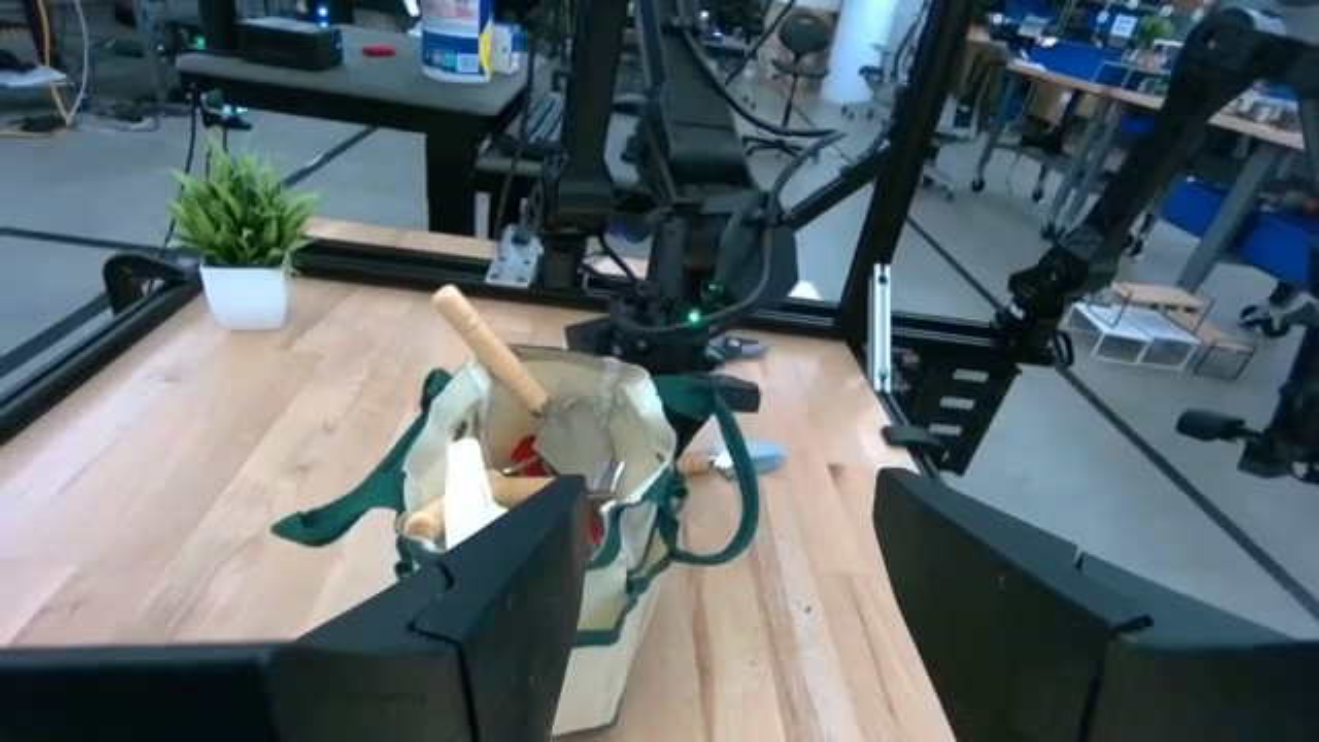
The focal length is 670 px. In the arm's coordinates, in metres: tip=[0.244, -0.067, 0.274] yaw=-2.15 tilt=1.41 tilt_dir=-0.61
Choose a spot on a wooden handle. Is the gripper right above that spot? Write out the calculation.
Wooden handle: pixel (491, 351)
Where the gripper would land: below the image
Offset right in the image ≈ -0.093 m
Offset up in the image ≈ 0.266 m
Image right, in the arm's axes = (cos(yaw), sin(yaw)) = (cos(-2.15), sin(-2.15)) = (-0.547, -0.837)
Image up, in the arm's axes = (-sin(yaw), cos(yaw)) = (0.837, -0.547)
Move = offset right · image right + offset up · image up = -0.093 · (-0.547, -0.837) + 0.266 · (0.837, -0.547) = (0.274, -0.068) m
Goal = tip + move = (0.244, -0.067) + (0.274, -0.068) = (0.518, -0.135) m
Length of the move = √(0.274² + (-0.068)²) = 0.282 m
Lined up (within 0.02 m)? 0.282 ≥ 0.02, so no
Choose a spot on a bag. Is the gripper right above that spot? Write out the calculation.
Bag: pixel (468, 402)
Where the gripper would land: below the image
Offset right in the image ≈ -0.097 m
Offset up in the image ≈ 0.236 m
Image right, in the arm's axes = (cos(yaw), sin(yaw)) = (cos(-2.15), sin(-2.15)) = (-0.547, -0.837)
Image up, in the arm's axes = (-sin(yaw), cos(yaw)) = (0.837, -0.547)
Move = offset right · image right + offset up · image up = -0.097 · (-0.547, -0.837) + 0.236 · (0.837, -0.547) = (0.251, -0.048) m
Goal = tip + move = (0.244, -0.067) + (0.251, -0.048) = (0.495, -0.115) m
Length of the move = √(0.251² + (-0.048)²) = 0.256 m
Lined up (within 0.02 m)? 0.256 ≥ 0.02, so no
